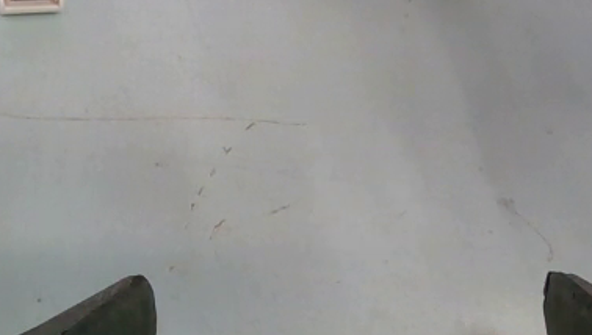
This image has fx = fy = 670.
Query: Report the depth value at point (282, 274).
Result: 283 mm
Query: Between point (33, 187) and point (458, 96), what's closest to the camera?
Result: Point (33, 187)
Query: I'd like to know which is nearer the camera: point (418, 207) or point (566, 127).
Result: Point (418, 207)
Query: What distance separates point (32, 5) from the camera?
Result: 326 mm
Query: Quick sanity check: point (537, 146) more than 200 mm out from the camera? (yes/no)
Result: Yes
Query: How far does point (282, 274) sit from point (418, 207)?
Result: 82 mm
